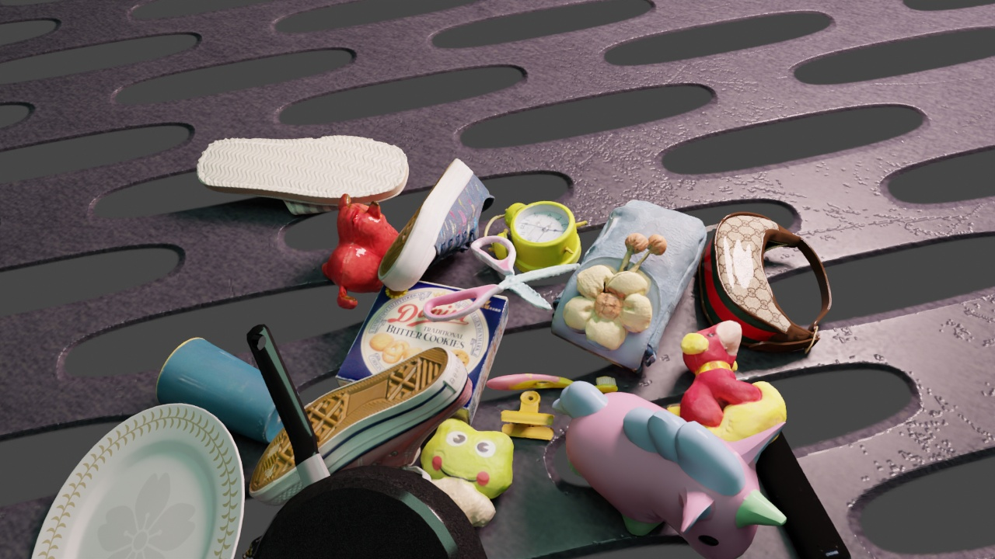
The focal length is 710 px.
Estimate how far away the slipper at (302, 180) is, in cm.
93.3
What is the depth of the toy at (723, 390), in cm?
69.6
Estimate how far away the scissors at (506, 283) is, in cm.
75.4
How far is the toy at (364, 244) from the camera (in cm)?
81.5
